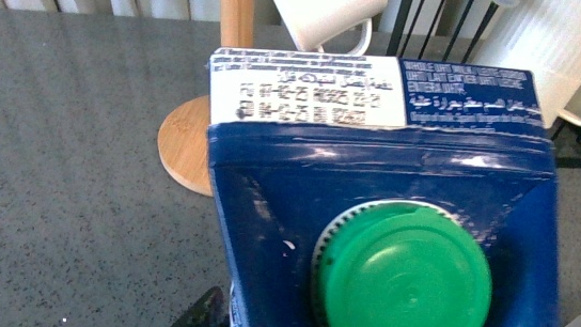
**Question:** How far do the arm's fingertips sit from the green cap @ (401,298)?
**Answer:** 3.8 centimeters

